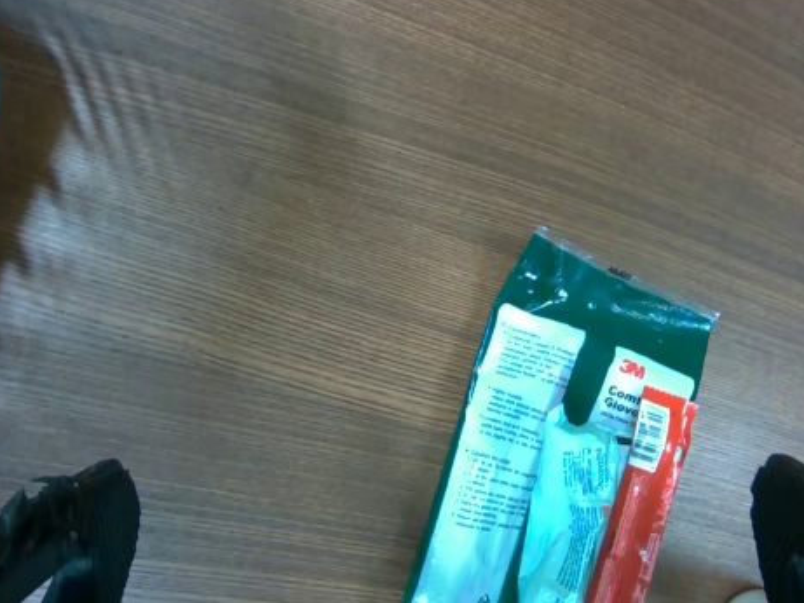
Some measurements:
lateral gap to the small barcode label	Right by 0.10 meters
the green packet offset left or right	Right by 0.07 meters
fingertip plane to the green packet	0.20 meters
